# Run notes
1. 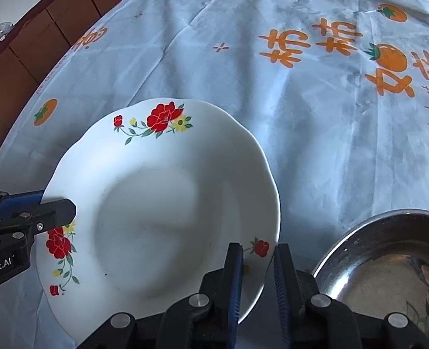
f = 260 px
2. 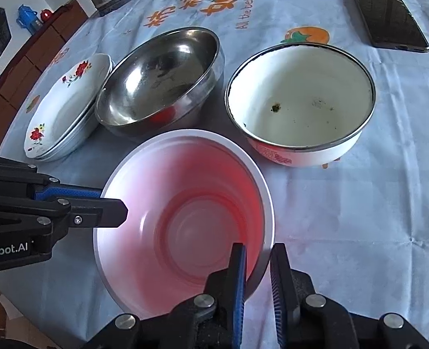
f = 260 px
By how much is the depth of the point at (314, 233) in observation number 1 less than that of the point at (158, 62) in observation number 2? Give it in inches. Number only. 3.0
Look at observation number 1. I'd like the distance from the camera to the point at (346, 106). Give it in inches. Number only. 8.4
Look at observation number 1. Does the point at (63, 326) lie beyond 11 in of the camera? No.
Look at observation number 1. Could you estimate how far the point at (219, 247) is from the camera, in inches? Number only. 5.7
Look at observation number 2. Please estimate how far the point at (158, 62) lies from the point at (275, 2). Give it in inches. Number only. 8.3
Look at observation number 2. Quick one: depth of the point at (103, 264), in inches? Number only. 5.7
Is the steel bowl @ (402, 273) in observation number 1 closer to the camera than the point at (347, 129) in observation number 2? Yes.
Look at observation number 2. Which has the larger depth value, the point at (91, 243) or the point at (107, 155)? point at (107, 155)
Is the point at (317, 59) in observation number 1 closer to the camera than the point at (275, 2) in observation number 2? Yes.
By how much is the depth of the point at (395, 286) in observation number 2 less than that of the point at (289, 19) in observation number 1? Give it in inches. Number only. 6.9
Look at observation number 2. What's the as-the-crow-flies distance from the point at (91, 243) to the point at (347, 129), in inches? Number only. 9.9
